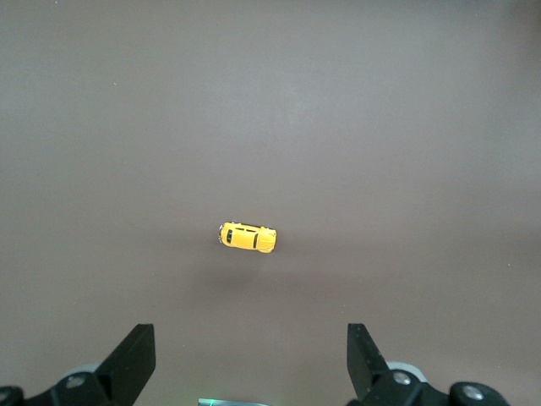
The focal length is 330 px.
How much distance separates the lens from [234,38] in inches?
23.43

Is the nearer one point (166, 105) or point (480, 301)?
point (166, 105)

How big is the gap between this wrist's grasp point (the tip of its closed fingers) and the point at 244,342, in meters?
0.56

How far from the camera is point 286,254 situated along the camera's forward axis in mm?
653

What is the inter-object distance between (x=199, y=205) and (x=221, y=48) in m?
0.29

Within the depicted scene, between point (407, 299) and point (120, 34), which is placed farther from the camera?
point (407, 299)

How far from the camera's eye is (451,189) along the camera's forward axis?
63.0 centimetres

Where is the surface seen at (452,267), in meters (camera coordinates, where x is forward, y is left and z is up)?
(0.653, -0.360, -0.122)

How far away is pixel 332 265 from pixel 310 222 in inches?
3.89

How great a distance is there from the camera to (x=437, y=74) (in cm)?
59.9

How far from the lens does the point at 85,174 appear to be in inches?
25.01

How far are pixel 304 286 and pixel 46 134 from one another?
58.4cm

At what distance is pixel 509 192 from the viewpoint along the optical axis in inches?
24.77

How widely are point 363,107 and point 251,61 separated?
0.23 m

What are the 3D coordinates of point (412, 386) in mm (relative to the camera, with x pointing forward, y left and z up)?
(101, -43, -56)

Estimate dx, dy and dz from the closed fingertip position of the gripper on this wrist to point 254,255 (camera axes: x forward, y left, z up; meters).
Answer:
(0.491, 0.028, -0.034)

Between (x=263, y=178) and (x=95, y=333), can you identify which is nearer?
(x=263, y=178)

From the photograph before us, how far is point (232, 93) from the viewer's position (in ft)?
2.00

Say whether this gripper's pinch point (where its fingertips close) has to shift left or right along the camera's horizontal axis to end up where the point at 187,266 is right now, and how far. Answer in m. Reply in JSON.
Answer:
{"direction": "left", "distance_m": 0.163}

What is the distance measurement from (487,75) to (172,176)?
61.9 cm

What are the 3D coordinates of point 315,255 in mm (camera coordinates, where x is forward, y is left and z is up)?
(653, -85, -96)

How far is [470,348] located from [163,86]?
808 mm

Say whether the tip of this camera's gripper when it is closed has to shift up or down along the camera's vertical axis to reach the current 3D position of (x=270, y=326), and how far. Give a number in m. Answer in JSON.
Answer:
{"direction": "down", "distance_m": 0.186}

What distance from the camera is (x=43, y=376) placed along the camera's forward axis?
69.9 centimetres

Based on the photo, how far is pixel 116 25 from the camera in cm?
59.5
